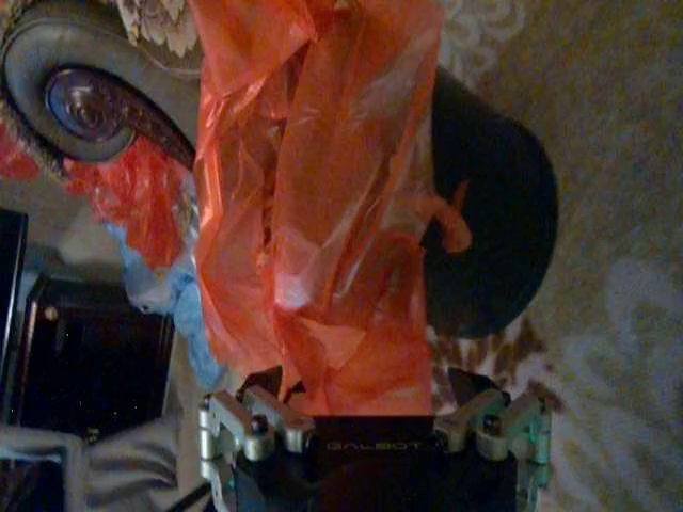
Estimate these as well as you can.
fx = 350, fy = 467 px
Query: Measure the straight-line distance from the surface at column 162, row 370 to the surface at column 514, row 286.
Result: 205.7 cm.
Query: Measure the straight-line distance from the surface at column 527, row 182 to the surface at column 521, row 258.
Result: 6.1 cm.
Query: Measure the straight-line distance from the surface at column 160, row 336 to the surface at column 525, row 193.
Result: 205.9 cm.
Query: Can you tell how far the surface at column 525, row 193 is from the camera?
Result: 36.8 cm.
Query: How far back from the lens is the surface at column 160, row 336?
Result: 197.0 cm.
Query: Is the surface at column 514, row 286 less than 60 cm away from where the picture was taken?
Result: Yes.
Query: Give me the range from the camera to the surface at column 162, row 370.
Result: 198.0 cm.
